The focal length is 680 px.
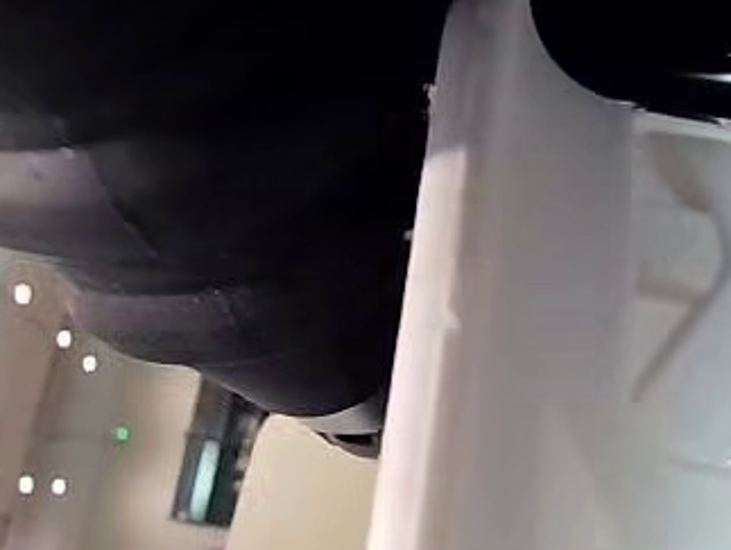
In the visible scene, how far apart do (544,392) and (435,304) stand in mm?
11

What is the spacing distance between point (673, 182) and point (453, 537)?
0.136 ft

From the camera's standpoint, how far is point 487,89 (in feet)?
0.19

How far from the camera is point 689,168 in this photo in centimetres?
6.6

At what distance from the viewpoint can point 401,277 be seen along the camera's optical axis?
0.07 m

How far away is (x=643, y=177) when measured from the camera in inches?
2.63

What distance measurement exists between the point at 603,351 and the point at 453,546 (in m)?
0.02

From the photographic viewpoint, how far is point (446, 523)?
4.8 centimetres

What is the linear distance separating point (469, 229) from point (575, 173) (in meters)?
0.01

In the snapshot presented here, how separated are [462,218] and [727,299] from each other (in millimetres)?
28

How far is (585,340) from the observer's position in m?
0.06

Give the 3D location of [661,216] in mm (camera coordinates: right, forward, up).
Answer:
(29, 66, 6)

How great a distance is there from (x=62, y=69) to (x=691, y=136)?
0.06 metres

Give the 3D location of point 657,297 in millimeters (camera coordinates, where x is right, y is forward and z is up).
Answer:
(28, 62, -2)

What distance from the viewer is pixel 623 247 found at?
59mm

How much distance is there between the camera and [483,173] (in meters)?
0.06

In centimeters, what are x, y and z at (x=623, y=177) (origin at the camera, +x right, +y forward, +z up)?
(2.3, 6.1, 0.9)

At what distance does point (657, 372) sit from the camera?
5.8cm
